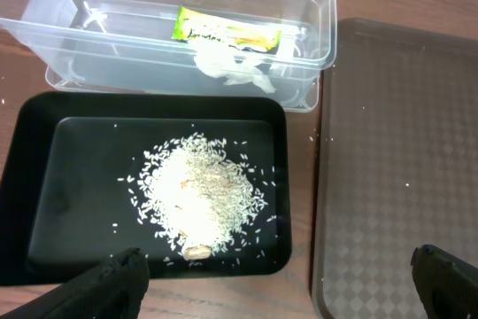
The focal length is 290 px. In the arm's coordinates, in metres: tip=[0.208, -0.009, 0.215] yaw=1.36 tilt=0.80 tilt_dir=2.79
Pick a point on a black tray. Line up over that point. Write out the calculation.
Black tray: pixel (82, 132)
Going straight down, the gripper lands at: (247, 261)
Offset right in the picture ≈ -0.194 m
Offset up in the picture ≈ 0.136 m
Picture right, in the arm's axes = (cos(yaw), sin(yaw)) = (cos(1.36), sin(1.36)) = (0.209, 0.978)
Picture up, in the arm's axes = (-sin(yaw), cos(yaw)) = (-0.978, 0.209)
Move = offset right × picture right + offset up × picture up = -0.194 × (0.209, 0.978) + 0.136 × (-0.978, 0.209) = (-0.174, -0.161) m
New position = tip + move = (0.208, -0.009) + (-0.174, -0.161) = (0.034, -0.170) m
Distance to move = √((-0.174)² + (-0.161)²) = 0.237 m
Lined up to begin with (within 0.02 m)? 0.237 ≥ 0.02, so no
